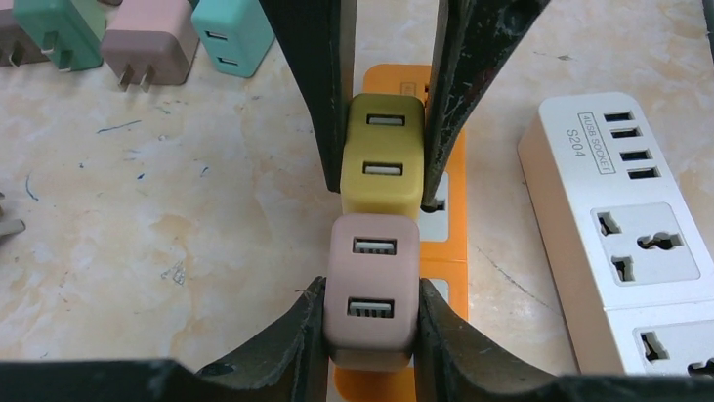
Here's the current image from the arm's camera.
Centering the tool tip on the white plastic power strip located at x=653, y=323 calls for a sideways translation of 10.3 centimeters right.
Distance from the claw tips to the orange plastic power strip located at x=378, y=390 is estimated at 3.7 centimeters.
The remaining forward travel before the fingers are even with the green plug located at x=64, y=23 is 15.3 centimeters.
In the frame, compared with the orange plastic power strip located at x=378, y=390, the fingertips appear higher.
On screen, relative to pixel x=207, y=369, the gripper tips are higher.
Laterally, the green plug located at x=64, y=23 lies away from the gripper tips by 16.8 centimeters left.
